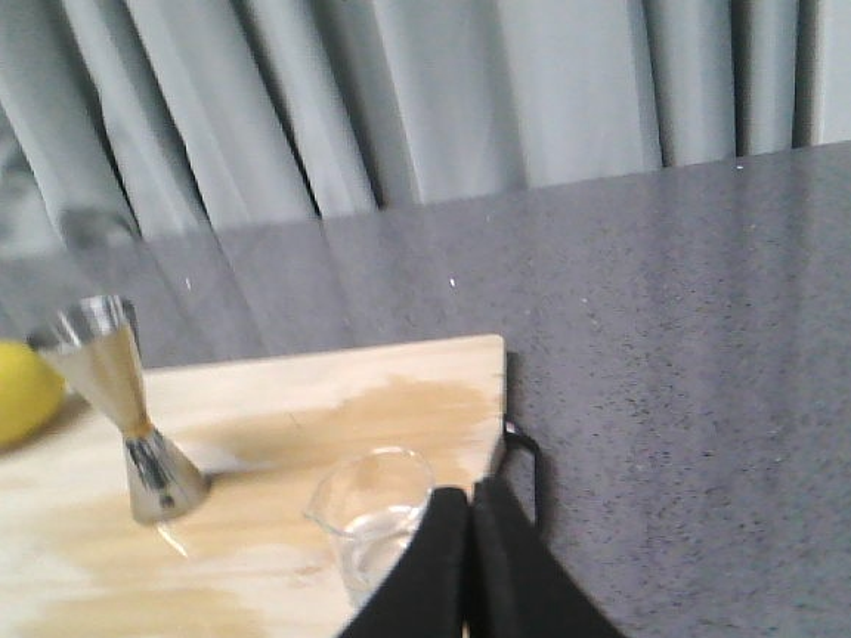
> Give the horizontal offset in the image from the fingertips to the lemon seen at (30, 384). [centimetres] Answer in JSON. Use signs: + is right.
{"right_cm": -27}
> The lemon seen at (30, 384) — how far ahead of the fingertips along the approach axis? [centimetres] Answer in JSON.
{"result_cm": 31}
